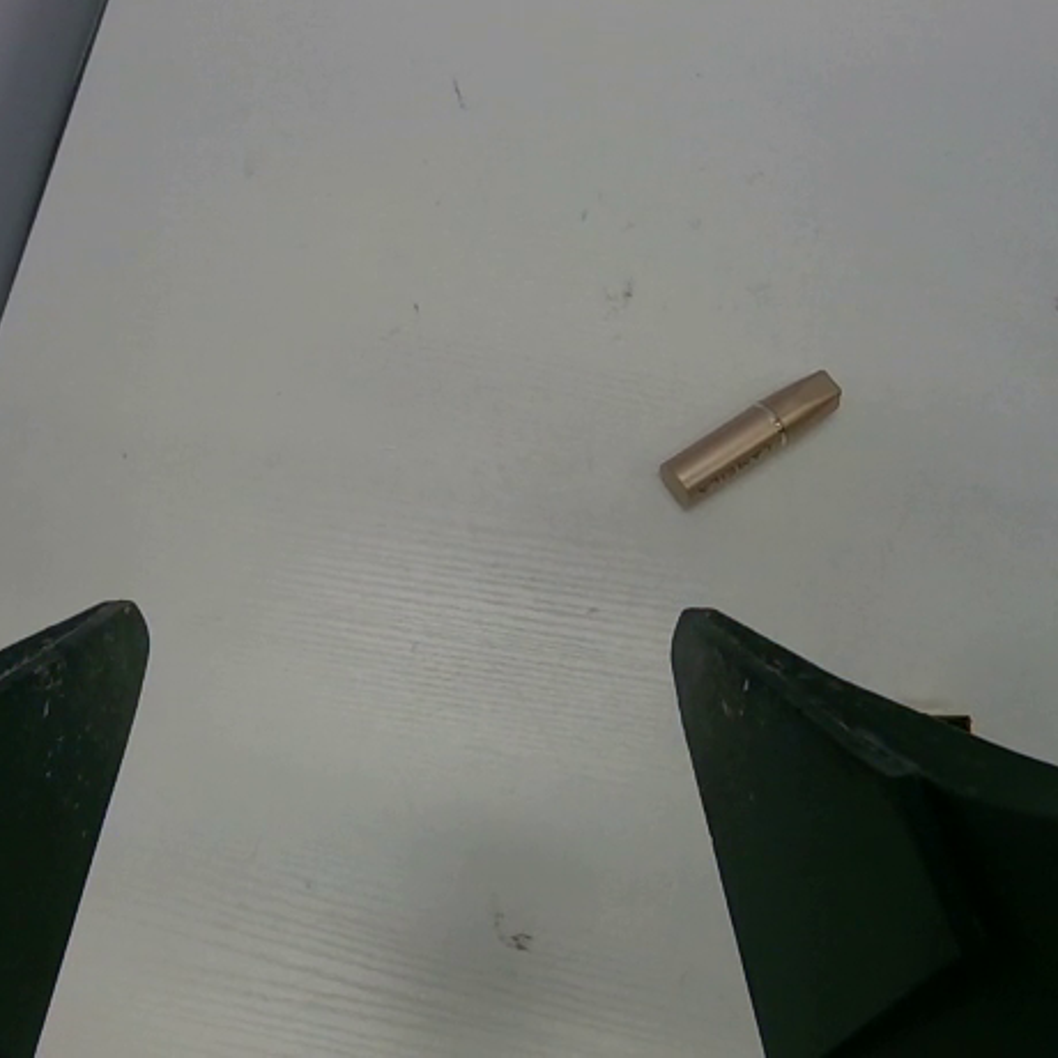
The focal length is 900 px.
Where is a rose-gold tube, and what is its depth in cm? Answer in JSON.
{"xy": [748, 438], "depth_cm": 36.5}
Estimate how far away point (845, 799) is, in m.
0.089
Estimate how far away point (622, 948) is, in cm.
33.7
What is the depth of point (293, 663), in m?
0.374
